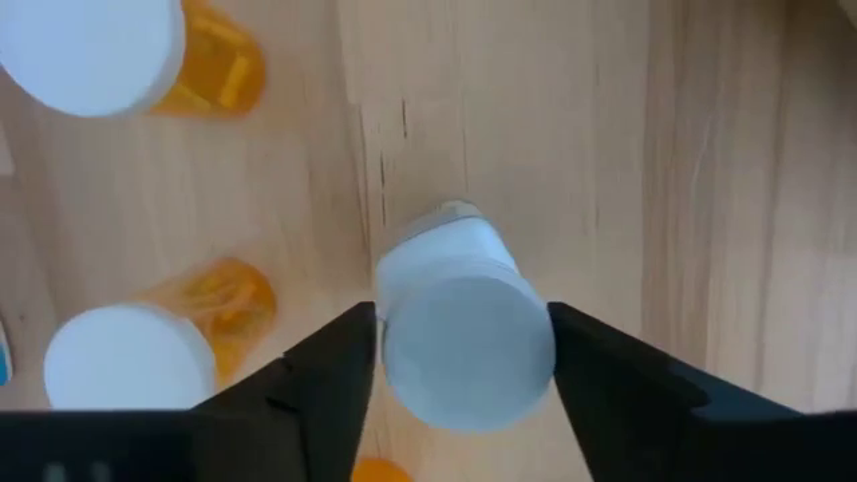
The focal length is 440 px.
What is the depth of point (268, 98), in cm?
16.6
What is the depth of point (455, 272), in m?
0.093
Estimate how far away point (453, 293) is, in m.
0.092
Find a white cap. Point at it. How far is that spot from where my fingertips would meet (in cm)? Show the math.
Where the fingertips would meet: pixel (466, 316), depth ≈ 10.9 cm
White cap: pixel (468, 351), depth ≈ 9.4 cm
Forward = object depth - fingertip depth = 9.4 - 10.9 = -1.5 cm
Right of the fingertips ≈ -0.1 cm
Down from the fingertips ≈ 0.5 cm
Distance = √(forward² + right² + down²) = √((-1.5)² + (-0.1)² + 0.5²) = 1.6 cm
